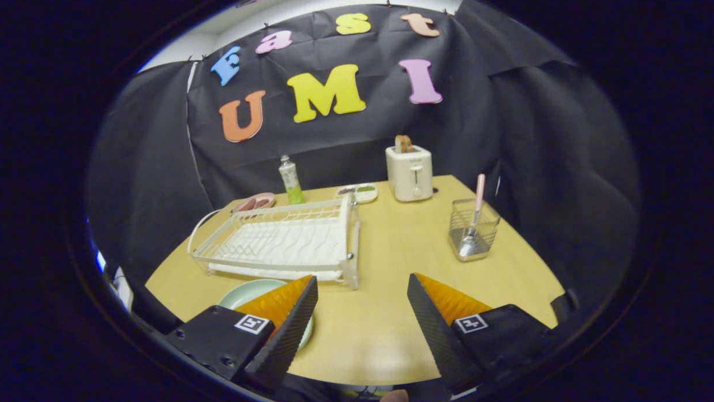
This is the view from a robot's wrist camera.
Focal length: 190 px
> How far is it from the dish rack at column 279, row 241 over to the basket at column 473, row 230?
0.462 meters
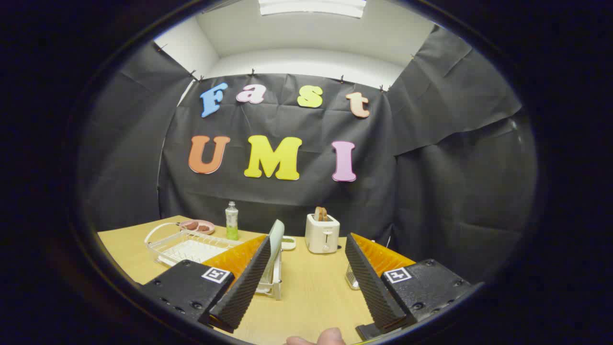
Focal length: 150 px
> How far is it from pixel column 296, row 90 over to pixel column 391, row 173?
1.010 meters
